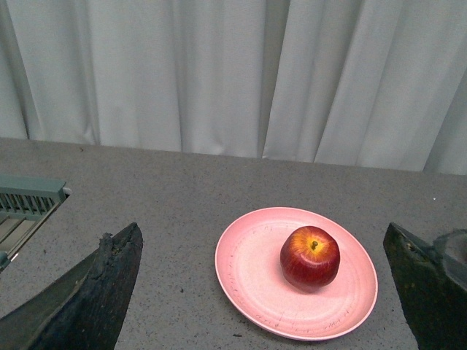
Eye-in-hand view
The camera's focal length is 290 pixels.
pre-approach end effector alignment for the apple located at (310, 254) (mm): right 89, then down 200
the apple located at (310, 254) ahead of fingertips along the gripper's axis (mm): 192
